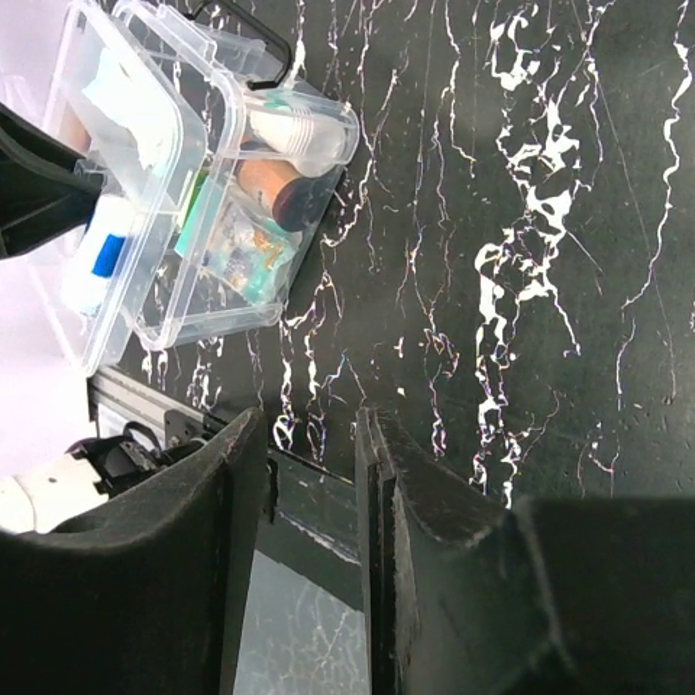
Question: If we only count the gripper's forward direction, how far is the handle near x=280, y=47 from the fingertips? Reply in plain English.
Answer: The fingertips would draw even with the handle near x=280, y=47 after a forward move of 39.8 centimeters.

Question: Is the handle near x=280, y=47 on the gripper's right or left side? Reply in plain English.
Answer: Measured against the claw, the handle near x=280, y=47 lies left.

